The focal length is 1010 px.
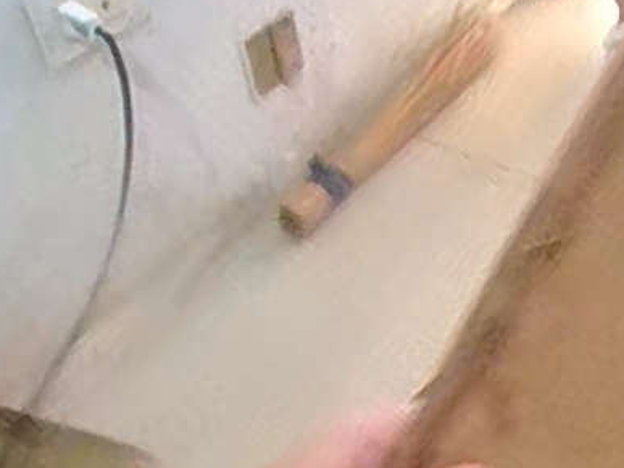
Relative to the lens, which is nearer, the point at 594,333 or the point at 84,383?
the point at 594,333

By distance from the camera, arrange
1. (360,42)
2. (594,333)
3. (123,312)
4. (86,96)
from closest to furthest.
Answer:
(594,333) < (86,96) < (123,312) < (360,42)

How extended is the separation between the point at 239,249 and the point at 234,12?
10.60 inches

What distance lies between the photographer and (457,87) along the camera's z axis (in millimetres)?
1338

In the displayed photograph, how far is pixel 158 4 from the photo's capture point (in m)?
1.052

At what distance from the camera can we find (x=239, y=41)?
1.155 meters

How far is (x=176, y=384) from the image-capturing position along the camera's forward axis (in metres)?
1.170

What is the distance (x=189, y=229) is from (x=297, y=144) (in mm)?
182

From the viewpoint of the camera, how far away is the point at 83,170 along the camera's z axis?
3.475 feet

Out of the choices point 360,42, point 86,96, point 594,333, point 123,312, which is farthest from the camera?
point 360,42

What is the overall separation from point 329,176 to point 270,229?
9.5cm

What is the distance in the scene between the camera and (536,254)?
37.8 centimetres

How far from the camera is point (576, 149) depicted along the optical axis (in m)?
0.353

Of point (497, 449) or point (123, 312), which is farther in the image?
point (123, 312)

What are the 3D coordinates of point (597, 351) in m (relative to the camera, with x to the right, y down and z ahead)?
(0.109, 0.045, 0.378)

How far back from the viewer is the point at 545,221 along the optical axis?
1.218 ft

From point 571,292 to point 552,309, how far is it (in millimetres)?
11

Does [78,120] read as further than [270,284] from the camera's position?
No

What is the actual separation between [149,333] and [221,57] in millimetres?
316

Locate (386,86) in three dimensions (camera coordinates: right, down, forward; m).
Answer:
(0.095, -0.189, 1.295)

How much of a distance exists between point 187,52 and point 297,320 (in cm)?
33.5

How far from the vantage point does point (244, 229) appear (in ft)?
3.963

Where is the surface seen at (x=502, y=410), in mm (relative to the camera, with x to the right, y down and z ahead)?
(77, 71, 404)
